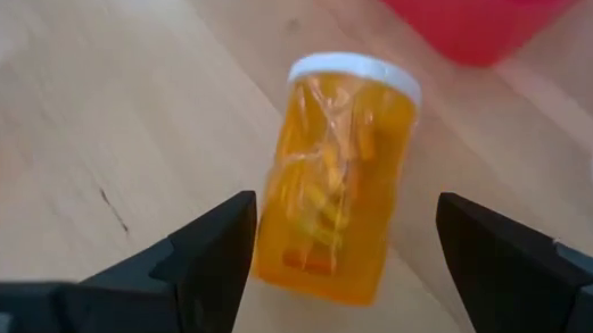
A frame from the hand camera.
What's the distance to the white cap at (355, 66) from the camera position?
11.2 cm.

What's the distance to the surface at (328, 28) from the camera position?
16.5 cm.

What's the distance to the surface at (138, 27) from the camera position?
17.6 cm.

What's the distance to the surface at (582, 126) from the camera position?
13.8 cm.

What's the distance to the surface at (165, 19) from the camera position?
17.6 cm.

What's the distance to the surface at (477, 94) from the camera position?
14.7 cm.

